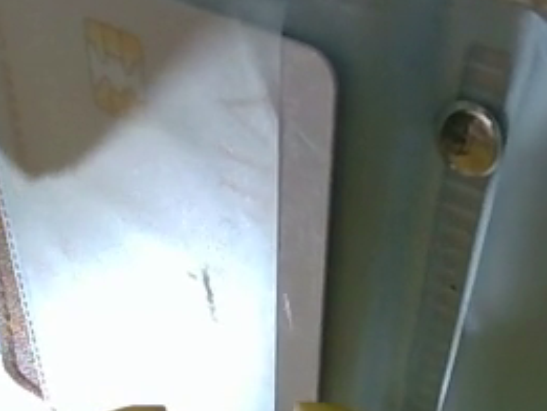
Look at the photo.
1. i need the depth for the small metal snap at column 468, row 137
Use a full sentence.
The camera sees the small metal snap at column 468, row 137 at a depth of 7.0cm.
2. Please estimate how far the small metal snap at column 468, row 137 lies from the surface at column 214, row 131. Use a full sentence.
The actual distance between the small metal snap at column 468, row 137 and the surface at column 214, row 131 is close to 2.6cm.
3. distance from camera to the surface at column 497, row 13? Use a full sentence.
Along the camera's viewing axis, the surface at column 497, row 13 is 6.5cm out.
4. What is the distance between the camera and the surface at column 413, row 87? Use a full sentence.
From the viewpoint of this photo, the surface at column 413, row 87 is 7.0cm away.
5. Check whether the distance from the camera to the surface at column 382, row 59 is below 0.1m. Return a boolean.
true
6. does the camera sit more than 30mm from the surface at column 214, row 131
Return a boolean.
true
